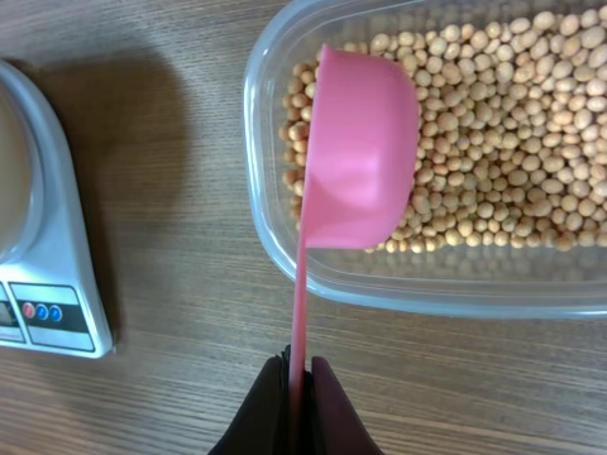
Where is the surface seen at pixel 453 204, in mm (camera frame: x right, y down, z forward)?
(65, -10, 180)

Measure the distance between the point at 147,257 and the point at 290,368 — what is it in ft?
0.73

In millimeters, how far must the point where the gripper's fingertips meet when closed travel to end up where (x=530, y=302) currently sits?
91

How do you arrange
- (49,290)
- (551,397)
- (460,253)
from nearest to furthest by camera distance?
(460,253) → (551,397) → (49,290)

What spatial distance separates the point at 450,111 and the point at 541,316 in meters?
0.09

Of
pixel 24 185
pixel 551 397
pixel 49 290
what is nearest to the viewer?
pixel 551 397

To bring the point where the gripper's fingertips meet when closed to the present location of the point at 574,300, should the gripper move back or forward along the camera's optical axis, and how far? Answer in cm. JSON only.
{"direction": "forward", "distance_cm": 4.0}

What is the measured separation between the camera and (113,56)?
254 mm

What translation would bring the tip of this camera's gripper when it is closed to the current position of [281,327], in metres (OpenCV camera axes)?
(-0.012, 0.028, 0.163)

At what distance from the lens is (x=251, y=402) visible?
0.07 metres

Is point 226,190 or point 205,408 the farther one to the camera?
point 205,408

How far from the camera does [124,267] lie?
0.948ft

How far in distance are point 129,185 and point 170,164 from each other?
0.04 meters

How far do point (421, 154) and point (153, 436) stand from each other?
29.5 cm

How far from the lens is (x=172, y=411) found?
305 millimetres

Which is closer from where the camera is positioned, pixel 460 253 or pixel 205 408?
pixel 460 253

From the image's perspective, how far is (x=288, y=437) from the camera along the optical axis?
71 mm

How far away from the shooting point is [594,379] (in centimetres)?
20.6

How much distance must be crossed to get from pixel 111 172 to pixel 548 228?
0.26m

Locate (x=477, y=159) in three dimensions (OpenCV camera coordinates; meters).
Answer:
(0.075, -0.029, 0.178)

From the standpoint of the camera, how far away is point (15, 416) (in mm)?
374

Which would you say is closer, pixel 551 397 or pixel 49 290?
pixel 551 397

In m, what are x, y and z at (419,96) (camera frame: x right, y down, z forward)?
(0.048, -0.054, 0.169)

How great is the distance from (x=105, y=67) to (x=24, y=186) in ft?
0.29

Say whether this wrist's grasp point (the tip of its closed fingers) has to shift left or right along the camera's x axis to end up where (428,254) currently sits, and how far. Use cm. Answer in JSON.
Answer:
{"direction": "right", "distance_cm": 5.6}

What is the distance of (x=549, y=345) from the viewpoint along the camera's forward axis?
209 mm

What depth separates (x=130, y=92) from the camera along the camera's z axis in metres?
0.26
